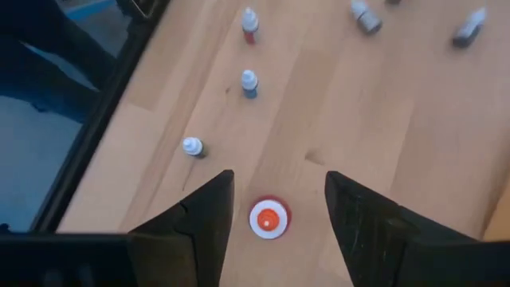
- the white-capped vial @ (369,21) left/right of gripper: Right.
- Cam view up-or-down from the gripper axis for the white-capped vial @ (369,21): Up.
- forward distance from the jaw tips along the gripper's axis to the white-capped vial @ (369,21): 23 centimetres.
